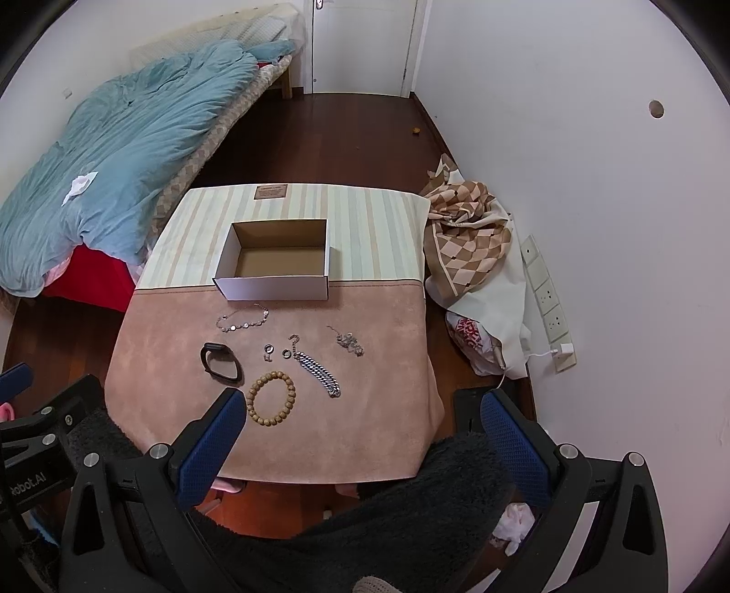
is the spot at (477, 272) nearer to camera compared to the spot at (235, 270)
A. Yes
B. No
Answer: B.
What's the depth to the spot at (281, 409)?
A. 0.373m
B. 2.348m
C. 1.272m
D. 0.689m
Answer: A.
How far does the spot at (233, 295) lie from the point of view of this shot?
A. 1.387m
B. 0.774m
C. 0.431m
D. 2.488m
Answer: C.
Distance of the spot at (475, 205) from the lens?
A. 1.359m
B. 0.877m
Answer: B.
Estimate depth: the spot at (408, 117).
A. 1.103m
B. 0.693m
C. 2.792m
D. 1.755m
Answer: D.
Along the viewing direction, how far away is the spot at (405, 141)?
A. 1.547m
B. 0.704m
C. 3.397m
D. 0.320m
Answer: A.
